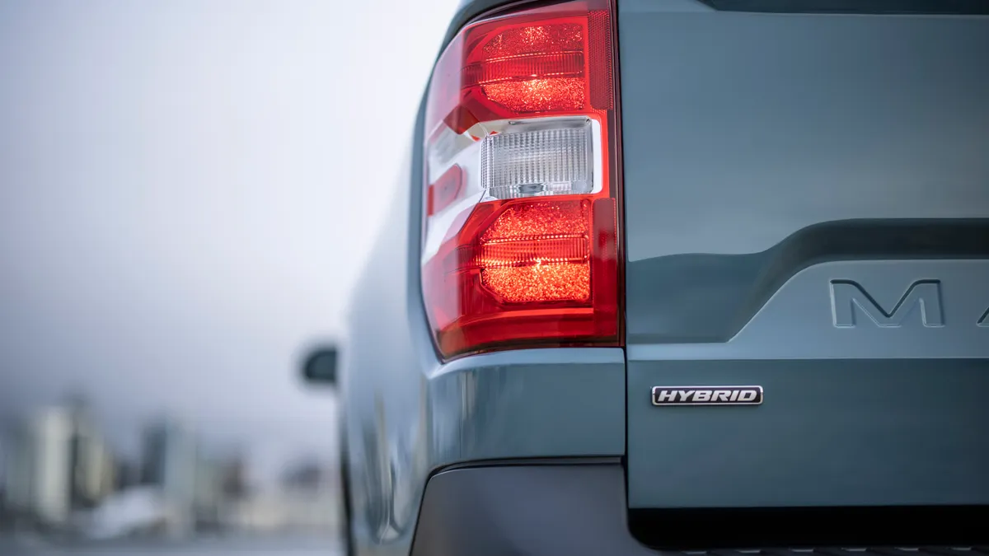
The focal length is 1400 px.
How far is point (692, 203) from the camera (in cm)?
137.6
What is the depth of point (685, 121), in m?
1.397
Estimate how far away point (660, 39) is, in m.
1.420
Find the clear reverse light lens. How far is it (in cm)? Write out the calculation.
Pixel: (538, 159)
Opposite edges: (480, 169), (592, 151)
Size in the image = √((592 - 480)² + (169 - 151)²) = 113 px
Real size ≈ 11.2 cm
Depth = focal length · real size / size in the image = 1400 · 11.2 / 113 = 138.8 cm
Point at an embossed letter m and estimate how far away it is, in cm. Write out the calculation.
Pixel: (878, 315)
Opposite edges: (831, 304), (939, 305)
Size in the image = √((939 - 831)² + (305 - 304)²) = 108 px
Real size ≈ 10.6 cm
Depth = focal length · real size / size in the image = 1400 · 10.6 / 108 = 137.4 cm
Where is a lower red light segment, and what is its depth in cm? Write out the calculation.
Pixel: (528, 277)
Opposite edges: (427, 305), (617, 249)
Size in the image = √((617 - 427)² + (305 - 249)²) = 198 px
Real size ≈ 19.3 cm
Depth = focal length · real size / size in the image = 1400 · 19.3 / 198 = 136.5 cm
